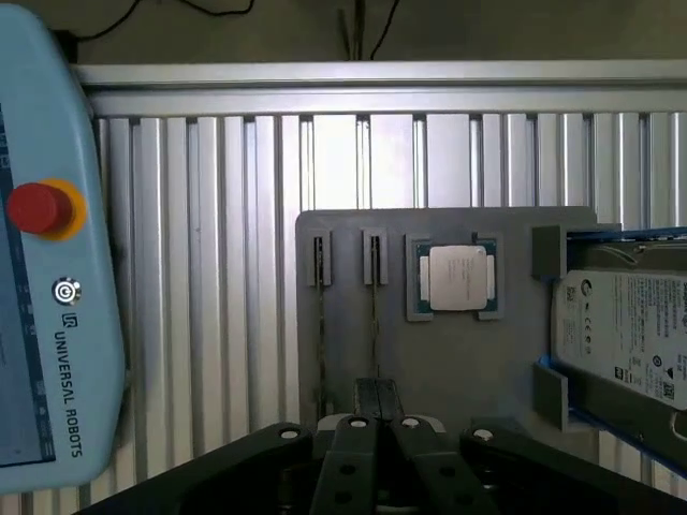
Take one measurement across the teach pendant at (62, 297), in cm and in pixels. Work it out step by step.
True span ~ 26.8 cm
Opposite edges: (62, 57), (62, 486)
Span in pixels = 486 - 57 = 429 px
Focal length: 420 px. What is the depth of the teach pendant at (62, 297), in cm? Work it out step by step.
Distance from the camera = focal length * true span / span in pixels = 420 * 26.8 / 429 = 26.2 cm
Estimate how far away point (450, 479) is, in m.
0.081
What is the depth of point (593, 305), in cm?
23.8
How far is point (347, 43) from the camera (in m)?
1.171
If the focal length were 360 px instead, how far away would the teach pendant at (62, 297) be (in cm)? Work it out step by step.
Distance from the camera = focal length * true span / span in pixels = 360 * 26.8 / 429 = 22.5 cm
